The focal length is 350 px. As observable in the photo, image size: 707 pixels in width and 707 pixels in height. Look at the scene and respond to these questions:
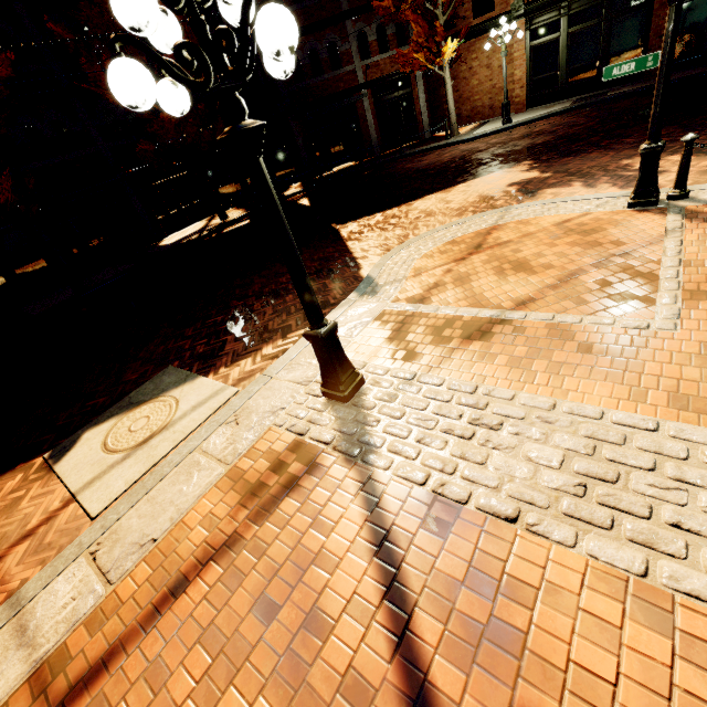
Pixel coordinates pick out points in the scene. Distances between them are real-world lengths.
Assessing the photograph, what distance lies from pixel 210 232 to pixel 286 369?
13.1m

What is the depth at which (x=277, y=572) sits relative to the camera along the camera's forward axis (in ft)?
8.50

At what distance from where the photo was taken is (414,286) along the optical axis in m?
5.64

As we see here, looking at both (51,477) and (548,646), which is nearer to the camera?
(548,646)

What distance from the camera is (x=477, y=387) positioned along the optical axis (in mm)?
3469

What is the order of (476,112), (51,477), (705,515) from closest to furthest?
(705,515) → (51,477) → (476,112)

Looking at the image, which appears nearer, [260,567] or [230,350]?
[260,567]

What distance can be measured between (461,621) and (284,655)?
110 centimetres

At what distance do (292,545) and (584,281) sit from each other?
4457 millimetres

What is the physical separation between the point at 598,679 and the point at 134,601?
3079 mm

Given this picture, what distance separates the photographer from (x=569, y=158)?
9328 mm

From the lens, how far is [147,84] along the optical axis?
202 centimetres

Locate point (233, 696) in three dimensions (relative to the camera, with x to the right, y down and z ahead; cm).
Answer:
(-70, 201, 207)

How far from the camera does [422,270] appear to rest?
20.4 ft

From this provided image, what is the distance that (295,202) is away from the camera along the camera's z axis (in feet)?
52.8

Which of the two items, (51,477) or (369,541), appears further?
(51,477)

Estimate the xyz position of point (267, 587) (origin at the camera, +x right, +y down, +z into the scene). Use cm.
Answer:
(-61, 167, 252)

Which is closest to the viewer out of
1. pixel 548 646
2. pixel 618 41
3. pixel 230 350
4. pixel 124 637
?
pixel 548 646

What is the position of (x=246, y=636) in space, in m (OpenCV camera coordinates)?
(-0.70, 1.85, 2.30)

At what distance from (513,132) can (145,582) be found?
18299 mm

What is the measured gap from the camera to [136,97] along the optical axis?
202 cm

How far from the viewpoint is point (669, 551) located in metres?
2.02

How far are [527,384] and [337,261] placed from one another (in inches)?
222
